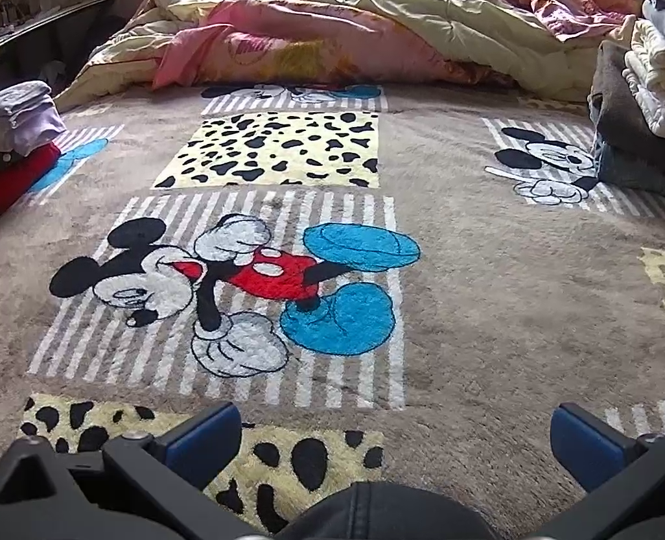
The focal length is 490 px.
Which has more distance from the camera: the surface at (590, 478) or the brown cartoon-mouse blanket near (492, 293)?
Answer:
the brown cartoon-mouse blanket near (492, 293)
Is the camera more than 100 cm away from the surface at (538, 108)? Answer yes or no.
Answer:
no
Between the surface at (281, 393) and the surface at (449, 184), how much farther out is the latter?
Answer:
approximately 23.0 cm
